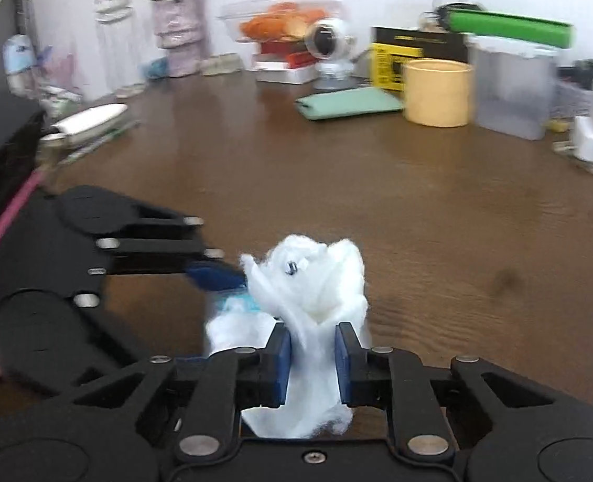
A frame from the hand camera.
> I'd like the distance from the camera to point (93, 322). Roughly is fine.
approx. 14cm
> What's the distance from my viewpoint to point (242, 371)? Roughly is fine.
approx. 9cm
> Point (191, 379) — depth? Roughly is fine.
approx. 8cm
> Can you estimate how far point (377, 389) is from point (276, 71)? Roughly is fine.
approx. 74cm
> How far back from the lens is point (231, 35)? Roughly is fine.
approx. 73cm
